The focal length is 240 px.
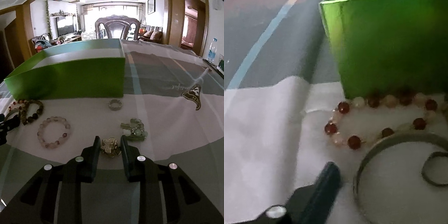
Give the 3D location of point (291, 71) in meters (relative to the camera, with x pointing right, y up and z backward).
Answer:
(-0.038, 0.032, -0.195)

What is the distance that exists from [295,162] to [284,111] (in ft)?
0.137

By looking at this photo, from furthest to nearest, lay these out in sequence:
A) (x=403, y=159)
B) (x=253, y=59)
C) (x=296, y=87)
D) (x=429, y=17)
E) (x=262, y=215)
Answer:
(x=253, y=59)
(x=296, y=87)
(x=403, y=159)
(x=429, y=17)
(x=262, y=215)

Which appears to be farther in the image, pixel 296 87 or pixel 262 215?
pixel 296 87

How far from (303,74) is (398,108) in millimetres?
82

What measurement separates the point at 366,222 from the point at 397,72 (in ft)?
0.283

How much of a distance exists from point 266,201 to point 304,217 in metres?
0.057

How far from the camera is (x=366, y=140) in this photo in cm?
13.9

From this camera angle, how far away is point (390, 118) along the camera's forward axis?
14.5 centimetres

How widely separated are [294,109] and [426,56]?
0.094 meters

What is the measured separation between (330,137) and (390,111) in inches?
1.62

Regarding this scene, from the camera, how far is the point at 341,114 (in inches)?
6.08

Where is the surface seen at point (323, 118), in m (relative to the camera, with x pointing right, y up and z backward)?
(-0.008, -0.004, -0.158)

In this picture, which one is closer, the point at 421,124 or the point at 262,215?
the point at 262,215

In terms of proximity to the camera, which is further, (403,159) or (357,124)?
(357,124)

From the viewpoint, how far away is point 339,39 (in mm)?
124

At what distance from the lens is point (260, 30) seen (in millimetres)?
268

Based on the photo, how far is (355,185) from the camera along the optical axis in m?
0.122

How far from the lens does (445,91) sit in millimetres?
145

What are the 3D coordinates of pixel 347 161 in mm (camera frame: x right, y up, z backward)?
(6, -28, -133)

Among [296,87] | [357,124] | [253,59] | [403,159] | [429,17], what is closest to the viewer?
[429,17]

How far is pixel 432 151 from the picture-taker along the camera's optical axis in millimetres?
124

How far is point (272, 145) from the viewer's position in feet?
0.499
